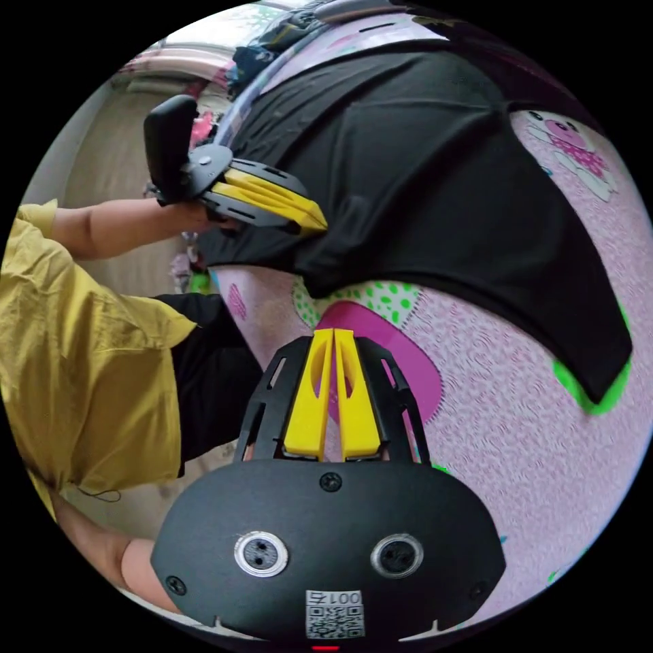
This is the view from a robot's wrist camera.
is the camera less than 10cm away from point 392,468 yes
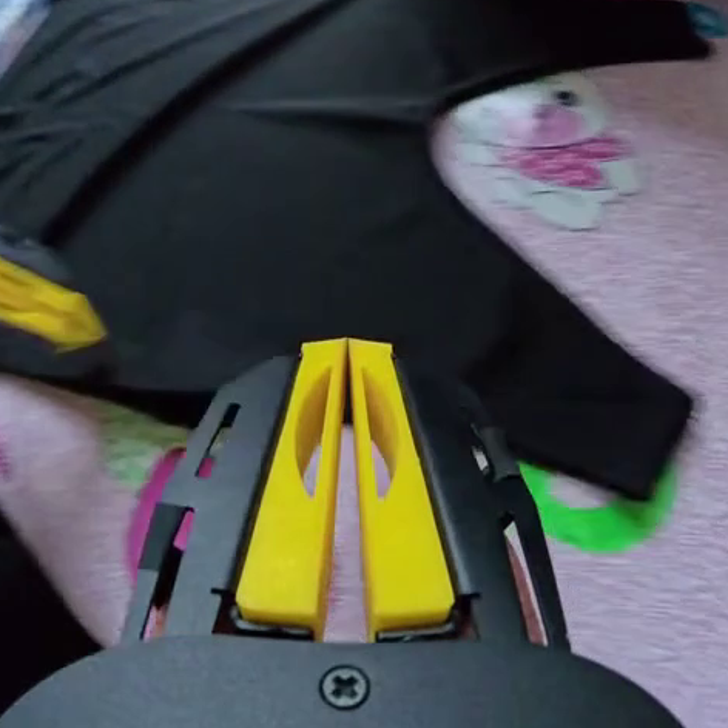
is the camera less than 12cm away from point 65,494 no
